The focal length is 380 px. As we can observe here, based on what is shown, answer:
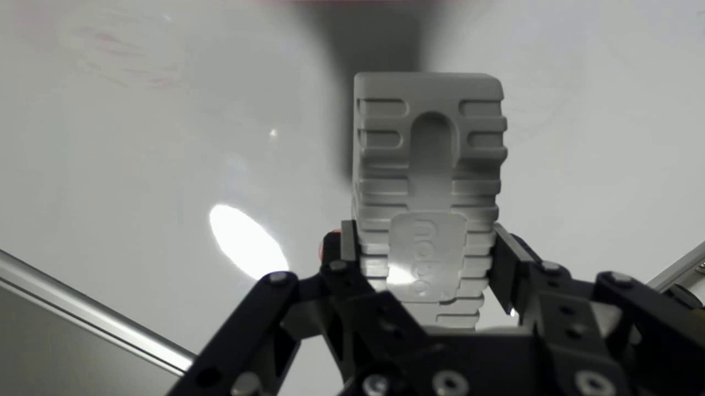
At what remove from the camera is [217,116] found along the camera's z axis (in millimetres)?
230

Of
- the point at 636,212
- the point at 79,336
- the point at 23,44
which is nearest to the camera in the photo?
the point at 23,44

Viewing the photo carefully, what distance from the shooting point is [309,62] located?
0.23m

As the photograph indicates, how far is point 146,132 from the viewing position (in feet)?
0.74

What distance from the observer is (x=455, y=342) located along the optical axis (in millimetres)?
91

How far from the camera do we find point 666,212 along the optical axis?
0.34m

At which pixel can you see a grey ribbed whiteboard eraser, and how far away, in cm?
(432,165), 14.2 cm

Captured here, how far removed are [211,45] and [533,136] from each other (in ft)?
0.76

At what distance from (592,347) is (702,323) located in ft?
0.15

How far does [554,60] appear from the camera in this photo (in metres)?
0.26

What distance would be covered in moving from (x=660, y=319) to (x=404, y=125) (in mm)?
93

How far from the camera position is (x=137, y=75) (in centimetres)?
21.3

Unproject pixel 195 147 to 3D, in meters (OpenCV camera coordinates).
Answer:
(-0.095, -0.031, 0.236)

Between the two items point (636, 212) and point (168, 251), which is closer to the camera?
point (168, 251)

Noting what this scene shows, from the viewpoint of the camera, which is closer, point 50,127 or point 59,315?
point 50,127

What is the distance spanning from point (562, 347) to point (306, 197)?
0.20m

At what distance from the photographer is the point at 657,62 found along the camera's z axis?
0.905 ft

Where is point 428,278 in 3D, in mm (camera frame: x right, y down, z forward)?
(33, 33, 154)
